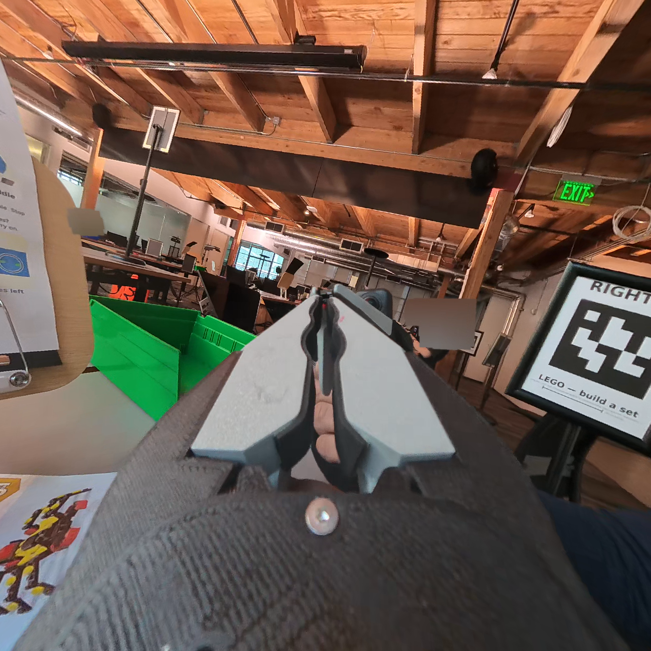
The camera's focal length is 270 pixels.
Question: Could you tell me how far apart the point at 220,91 and the point at 466,556 really are?
Answer: about 5385 mm

Question: Compared with the point at 95,20, is the point at 466,556 farther from the camera?
Answer: nope

Question: Figure out the depth difference between the point at 220,91 and the closer point at 245,397
Answer: about 3850 mm

Question: how far away is the point at 304,411 from the camera in this shot
Answer: about 74 mm

Question: I'd like to know the distance between the point at 95,20 and the point at 245,397.
Answer: about 5369 mm

Question: Report the depth value at the point at 344,199.
Answer: about 4203 mm

Question: The point at 47,439 is less than 100 mm from camera, true?
Answer: nope

Question: Between the point at 304,411 and the point at 47,439, what's the distance?
Answer: about 332 mm

